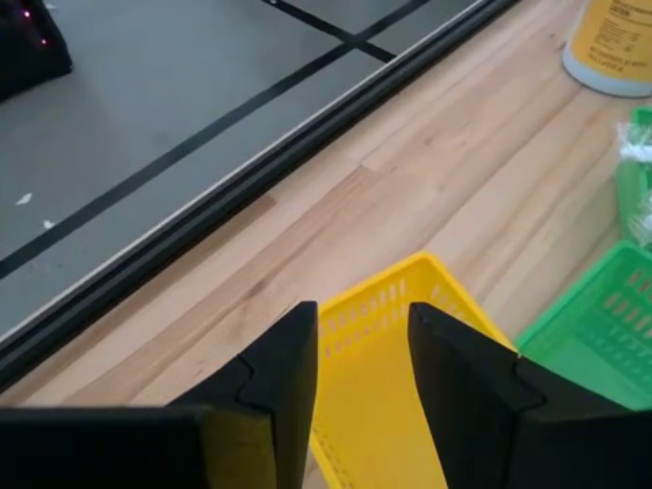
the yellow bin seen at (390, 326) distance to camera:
28 cm
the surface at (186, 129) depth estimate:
169 cm
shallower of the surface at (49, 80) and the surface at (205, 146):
The surface at (205, 146)
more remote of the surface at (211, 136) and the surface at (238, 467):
The surface at (211, 136)
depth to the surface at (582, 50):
42 cm
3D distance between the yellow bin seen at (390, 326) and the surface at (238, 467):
25 cm
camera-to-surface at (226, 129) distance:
168 cm
